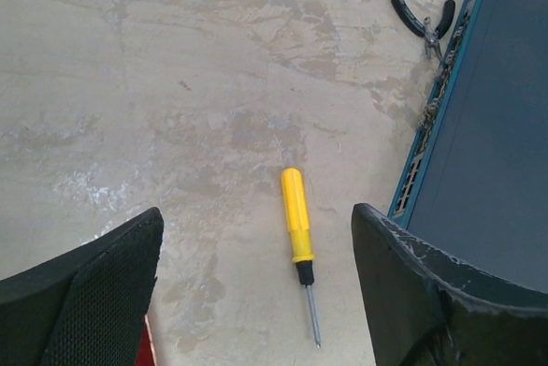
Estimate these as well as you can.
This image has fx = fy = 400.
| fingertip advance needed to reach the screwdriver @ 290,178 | 0.137 m |
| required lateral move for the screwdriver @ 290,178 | right |
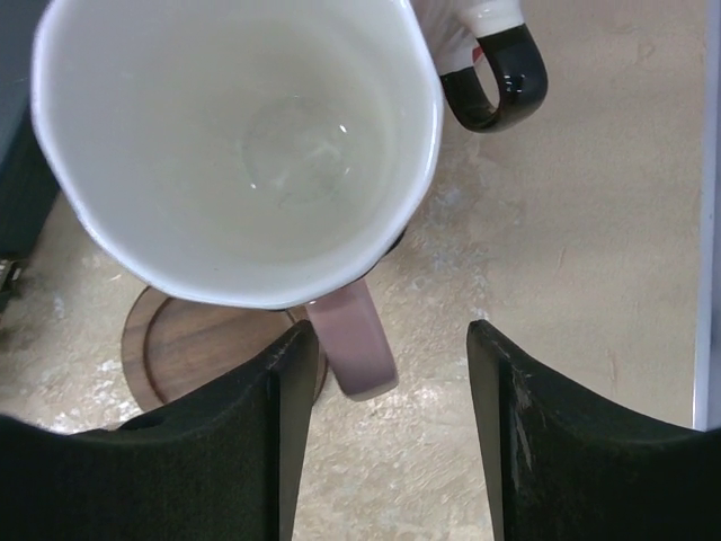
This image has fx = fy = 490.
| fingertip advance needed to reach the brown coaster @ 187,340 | 0.031 m |
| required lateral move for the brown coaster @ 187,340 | left |
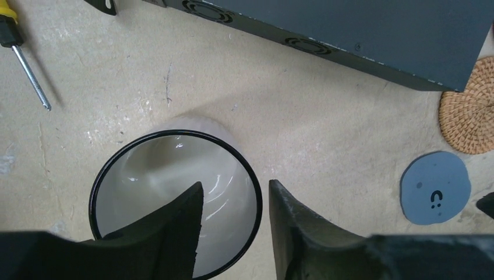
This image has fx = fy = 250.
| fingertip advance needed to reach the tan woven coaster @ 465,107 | 0.111 m |
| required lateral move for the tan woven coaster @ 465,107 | right |
